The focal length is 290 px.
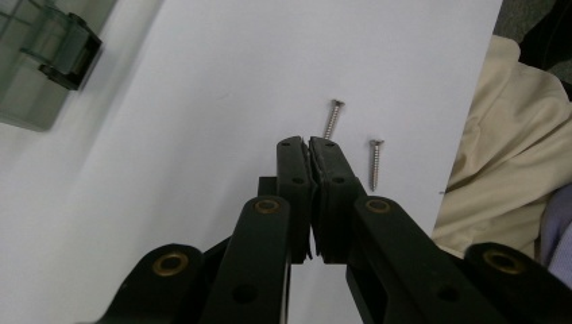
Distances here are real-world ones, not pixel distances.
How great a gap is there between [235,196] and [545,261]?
0.216 metres

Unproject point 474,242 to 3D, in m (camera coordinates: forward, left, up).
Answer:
(0.224, -0.145, -0.062)

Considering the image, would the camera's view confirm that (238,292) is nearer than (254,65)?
Yes

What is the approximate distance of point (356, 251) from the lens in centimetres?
7.8

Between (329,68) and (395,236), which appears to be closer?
(395,236)

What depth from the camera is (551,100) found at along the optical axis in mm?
233

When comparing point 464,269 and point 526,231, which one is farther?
point 526,231

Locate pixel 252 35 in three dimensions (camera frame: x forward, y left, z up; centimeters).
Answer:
(14.9, 1.7, 6.5)

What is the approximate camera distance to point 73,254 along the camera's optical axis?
0.433 feet

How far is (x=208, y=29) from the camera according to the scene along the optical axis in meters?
0.149

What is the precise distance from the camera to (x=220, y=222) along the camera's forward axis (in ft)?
0.449

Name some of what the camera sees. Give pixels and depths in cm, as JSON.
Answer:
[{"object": "box", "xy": [64, 64], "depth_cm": 11.9}, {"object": "cream sleeve", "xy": [513, 147], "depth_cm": 22.9}]

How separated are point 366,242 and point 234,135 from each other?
92 mm

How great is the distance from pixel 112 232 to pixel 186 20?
0.110 metres

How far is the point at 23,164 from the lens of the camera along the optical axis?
0.447 ft

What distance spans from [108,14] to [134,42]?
20 millimetres

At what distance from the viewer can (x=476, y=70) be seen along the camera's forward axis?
0.153 metres

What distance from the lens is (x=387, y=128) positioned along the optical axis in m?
0.147
